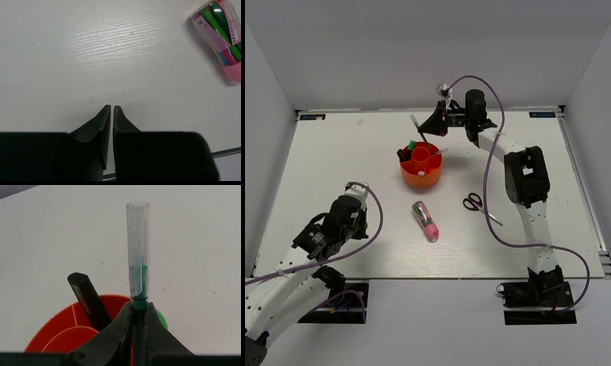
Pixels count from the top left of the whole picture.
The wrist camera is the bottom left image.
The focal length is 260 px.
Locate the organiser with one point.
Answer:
[59,331]

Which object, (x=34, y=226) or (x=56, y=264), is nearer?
(x=56, y=264)

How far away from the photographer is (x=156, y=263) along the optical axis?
1.243 ft

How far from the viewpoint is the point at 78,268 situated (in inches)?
17.24

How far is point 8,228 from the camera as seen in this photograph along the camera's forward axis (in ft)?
1.985

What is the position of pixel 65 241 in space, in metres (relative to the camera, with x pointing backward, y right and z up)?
(-0.495, -0.101, 0.062)

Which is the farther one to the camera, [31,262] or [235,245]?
[31,262]

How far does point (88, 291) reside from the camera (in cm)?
21.4

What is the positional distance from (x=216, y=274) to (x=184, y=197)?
176 millimetres

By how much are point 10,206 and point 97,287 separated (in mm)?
409

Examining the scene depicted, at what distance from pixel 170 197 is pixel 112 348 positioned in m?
0.416

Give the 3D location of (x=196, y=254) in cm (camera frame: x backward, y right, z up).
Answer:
(-35.9, 10.8, 2.9)

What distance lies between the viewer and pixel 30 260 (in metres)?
0.502

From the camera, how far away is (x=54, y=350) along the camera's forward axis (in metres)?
0.216

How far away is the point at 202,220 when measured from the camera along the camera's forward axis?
394 millimetres

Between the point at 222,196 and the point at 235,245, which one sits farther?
the point at 222,196

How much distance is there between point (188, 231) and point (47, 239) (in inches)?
10.93

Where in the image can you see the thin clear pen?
[138,249]

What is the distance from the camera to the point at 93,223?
49.7 cm
